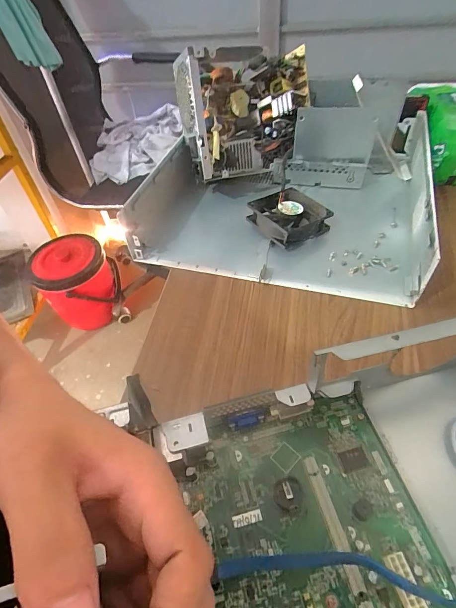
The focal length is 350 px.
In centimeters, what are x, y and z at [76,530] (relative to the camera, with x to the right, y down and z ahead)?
(-5.0, 7.5, 11.6)

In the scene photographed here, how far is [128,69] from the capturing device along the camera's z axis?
1112 mm

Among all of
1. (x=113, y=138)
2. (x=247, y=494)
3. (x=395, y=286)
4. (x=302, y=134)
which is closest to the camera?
(x=247, y=494)

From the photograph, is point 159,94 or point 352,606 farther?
point 159,94

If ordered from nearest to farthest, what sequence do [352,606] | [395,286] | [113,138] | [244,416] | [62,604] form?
1. [62,604]
2. [352,606]
3. [244,416]
4. [395,286]
5. [113,138]

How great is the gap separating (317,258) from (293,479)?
0.25 meters

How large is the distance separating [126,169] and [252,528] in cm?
100.6

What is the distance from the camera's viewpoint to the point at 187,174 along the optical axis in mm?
508

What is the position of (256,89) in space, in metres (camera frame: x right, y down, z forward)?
(0.042, -0.319, 0.521)

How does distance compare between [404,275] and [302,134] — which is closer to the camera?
[404,275]

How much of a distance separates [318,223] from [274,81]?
0.24 m

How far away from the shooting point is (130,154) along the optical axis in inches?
39.64

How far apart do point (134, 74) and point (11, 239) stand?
91.2cm

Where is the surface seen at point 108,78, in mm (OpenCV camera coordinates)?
(-389, -735, 1143)

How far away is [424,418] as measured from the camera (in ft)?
0.98

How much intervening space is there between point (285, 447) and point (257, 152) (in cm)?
42.2

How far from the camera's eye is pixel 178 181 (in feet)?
1.68

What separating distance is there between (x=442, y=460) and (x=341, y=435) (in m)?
0.08

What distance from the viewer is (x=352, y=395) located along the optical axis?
0.973 ft

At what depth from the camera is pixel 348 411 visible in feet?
0.96

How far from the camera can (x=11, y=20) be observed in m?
0.77

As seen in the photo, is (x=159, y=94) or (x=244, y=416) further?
(x=159, y=94)

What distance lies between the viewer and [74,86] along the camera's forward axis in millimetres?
1083
